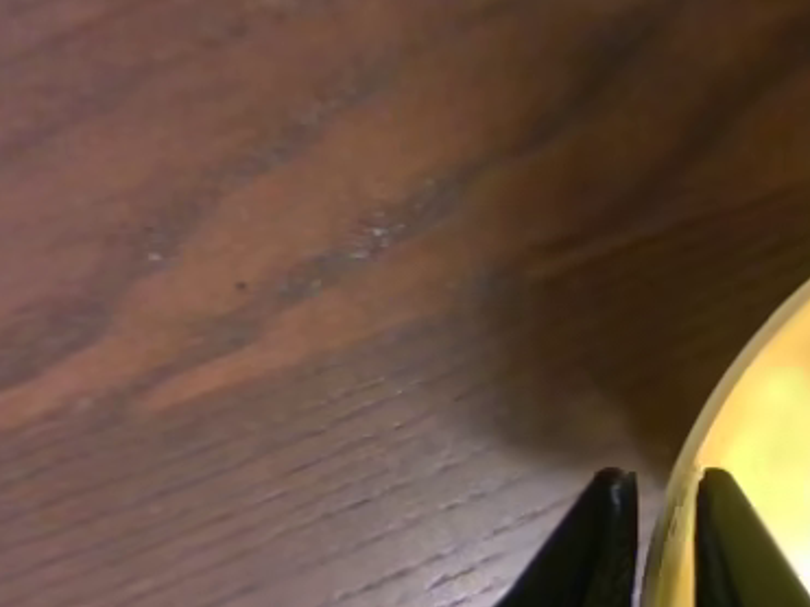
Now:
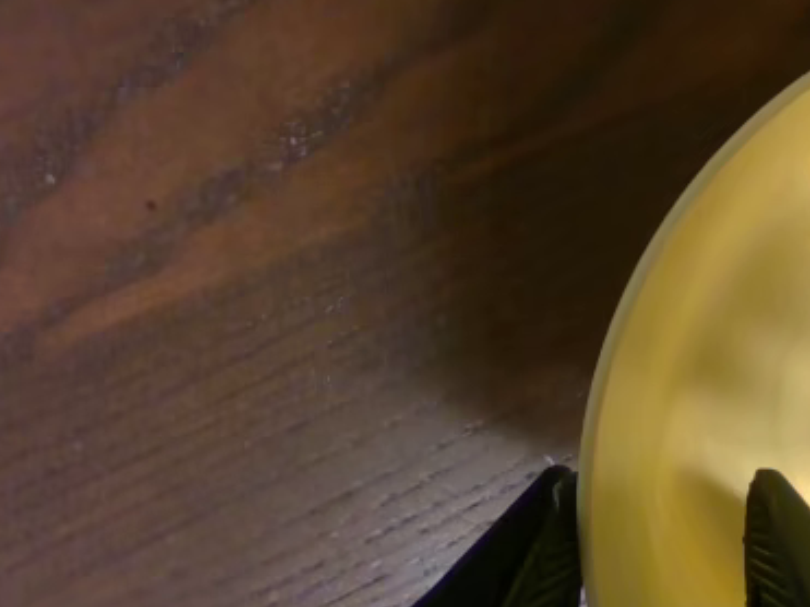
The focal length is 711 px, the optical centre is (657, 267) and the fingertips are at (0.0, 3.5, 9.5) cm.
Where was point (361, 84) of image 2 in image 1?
[445, 182]
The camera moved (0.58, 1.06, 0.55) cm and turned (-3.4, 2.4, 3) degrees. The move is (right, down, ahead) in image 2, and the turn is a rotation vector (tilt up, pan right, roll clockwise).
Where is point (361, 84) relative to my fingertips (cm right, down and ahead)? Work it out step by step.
Same point in image 1: (445, 182)
Lens distortion: small
With the camera's turn undone = (445, 182) rotated by (3.4, -2.4, -3) degrees = (405, 150)
Parallax in y = 150 - 84 = 66 px
Pixels from centre = 150 - 267 = -117 px
Depth = (focal length · move down - pixels from centre · move ahead) / parallax = (711 · 1.06 - (-117) · 0.55) / 66 = (753.66 - (-64.35)) / 66 = 818.01 / 66 = 12.4 cm
Right of the camera = (x - centre x) · depth / focal length = (361 - 657) · 12.4 / 711 = -5.2 cm
Down from the camera = (y - centre y) · depth / focal length = (84 - 267) · 12.4 / 711 = -3.2 cm
Offset = (right, down, depth) - fingertips = (-5.2, -3.2, 12.4) - (0.0, 3.5, 9.5) = (-5.2, -6.7, 2.9) cm
Is that point where the fingertips would close? no
